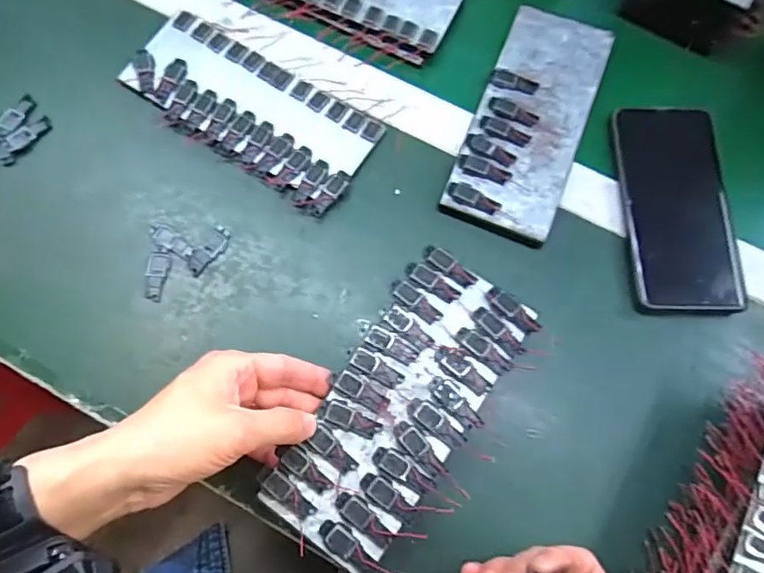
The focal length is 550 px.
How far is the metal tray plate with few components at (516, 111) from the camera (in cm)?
42.9
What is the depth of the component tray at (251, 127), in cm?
43.5
